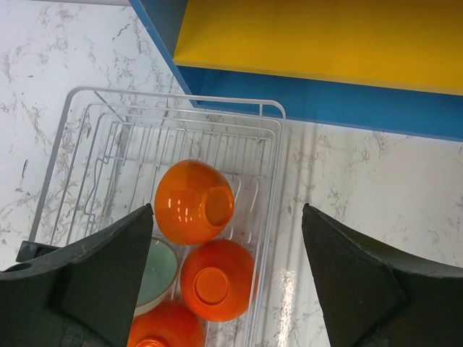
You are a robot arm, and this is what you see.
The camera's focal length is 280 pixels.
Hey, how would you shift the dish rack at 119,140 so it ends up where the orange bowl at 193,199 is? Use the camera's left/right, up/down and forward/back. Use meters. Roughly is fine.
right by 0.15; down by 0.09; back by 0.16
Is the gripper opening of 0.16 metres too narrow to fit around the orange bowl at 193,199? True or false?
False
